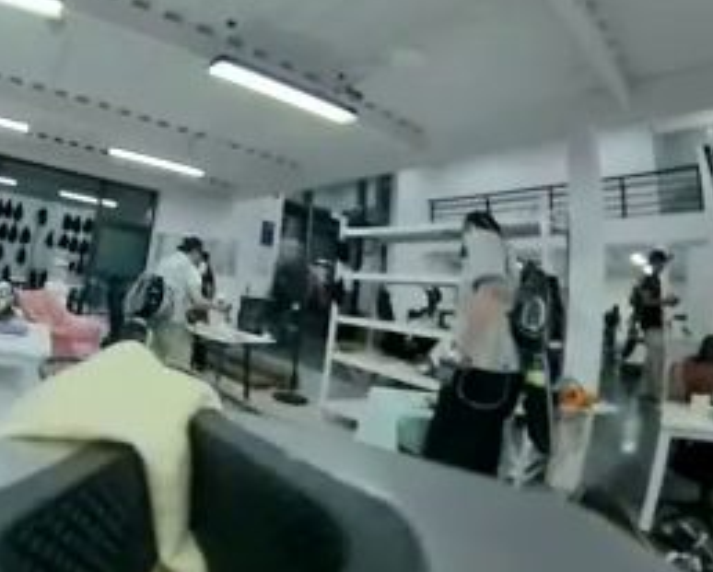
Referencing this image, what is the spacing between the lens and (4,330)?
60.23 inches

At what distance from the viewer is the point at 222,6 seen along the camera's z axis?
212.8 centimetres

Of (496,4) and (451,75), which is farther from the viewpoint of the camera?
(451,75)

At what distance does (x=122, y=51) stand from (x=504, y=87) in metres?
3.070

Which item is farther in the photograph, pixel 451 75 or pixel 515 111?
pixel 515 111

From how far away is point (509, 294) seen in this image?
198.2cm

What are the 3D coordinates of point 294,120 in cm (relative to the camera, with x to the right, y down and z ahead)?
(-55.9, -166.6, 400.1)

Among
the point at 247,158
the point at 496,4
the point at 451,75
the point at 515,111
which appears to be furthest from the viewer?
the point at 247,158

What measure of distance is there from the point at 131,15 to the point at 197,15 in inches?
17.49

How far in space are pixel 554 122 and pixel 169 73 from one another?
3269 mm

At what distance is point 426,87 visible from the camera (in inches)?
129.15

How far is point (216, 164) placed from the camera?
4724 mm

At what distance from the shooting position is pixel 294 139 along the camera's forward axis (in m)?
4.536

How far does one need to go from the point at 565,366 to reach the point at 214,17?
3510 mm

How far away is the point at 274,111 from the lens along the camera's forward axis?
378.1 centimetres

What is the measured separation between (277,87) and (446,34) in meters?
1.176

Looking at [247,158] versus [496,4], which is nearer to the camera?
[496,4]

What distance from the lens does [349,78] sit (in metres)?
3.148

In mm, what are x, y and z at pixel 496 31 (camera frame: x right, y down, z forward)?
(1006, -1563, 2505)

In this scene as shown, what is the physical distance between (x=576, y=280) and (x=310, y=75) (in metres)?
2.584

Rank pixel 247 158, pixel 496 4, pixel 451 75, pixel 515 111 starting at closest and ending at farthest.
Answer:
pixel 496 4 < pixel 451 75 < pixel 515 111 < pixel 247 158

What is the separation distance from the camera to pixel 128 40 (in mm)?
2364

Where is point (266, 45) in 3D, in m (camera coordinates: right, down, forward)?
(-0.545, -1.704, 2.621)
